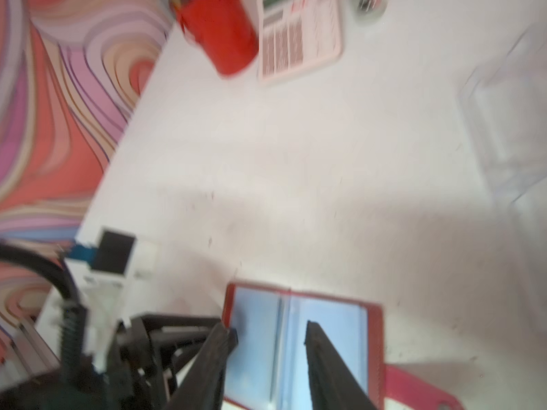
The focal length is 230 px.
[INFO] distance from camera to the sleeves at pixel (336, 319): 20.9 cm
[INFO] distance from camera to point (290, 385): 20.8 cm
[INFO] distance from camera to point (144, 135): 44.8 cm
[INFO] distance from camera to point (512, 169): 20.0 cm
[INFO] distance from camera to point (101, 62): 46.8 cm
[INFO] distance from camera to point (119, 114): 51.4 cm
